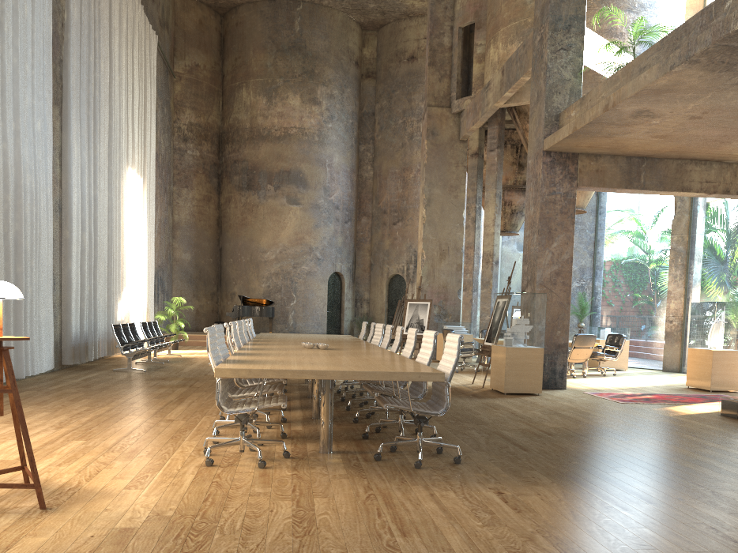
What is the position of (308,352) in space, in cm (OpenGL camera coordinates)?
(-59, -75, -676)

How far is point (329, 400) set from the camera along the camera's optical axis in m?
5.62

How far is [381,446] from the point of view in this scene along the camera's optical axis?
5369mm

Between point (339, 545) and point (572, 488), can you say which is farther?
point (572, 488)

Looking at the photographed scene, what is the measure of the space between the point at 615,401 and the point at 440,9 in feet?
40.7

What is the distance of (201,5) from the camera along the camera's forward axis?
25.2 m

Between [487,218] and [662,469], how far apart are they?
12.7m

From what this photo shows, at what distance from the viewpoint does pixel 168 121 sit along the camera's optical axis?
76.7 feet

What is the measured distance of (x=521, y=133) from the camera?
16.6 metres

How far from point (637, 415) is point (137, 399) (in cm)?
625

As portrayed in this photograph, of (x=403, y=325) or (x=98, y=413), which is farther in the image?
(x=403, y=325)

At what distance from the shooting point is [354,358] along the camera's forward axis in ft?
20.1

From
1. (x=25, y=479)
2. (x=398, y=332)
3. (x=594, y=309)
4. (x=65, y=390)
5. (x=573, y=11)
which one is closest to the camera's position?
(x=25, y=479)

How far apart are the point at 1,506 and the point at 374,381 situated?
3.88 metres

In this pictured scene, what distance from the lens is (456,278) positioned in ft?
60.2

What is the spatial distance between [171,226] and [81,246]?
10885 millimetres

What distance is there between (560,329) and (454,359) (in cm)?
658

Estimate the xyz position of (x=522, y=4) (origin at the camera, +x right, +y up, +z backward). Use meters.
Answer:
(3.22, 5.63, -15.36)

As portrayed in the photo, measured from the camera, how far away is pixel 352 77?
2596 cm

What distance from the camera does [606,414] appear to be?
8477mm

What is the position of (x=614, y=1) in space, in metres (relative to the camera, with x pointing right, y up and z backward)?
(4.89, 5.43, -14.64)

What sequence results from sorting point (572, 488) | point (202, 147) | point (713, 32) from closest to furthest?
1. point (572, 488)
2. point (713, 32)
3. point (202, 147)

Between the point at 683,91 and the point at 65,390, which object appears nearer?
the point at 683,91
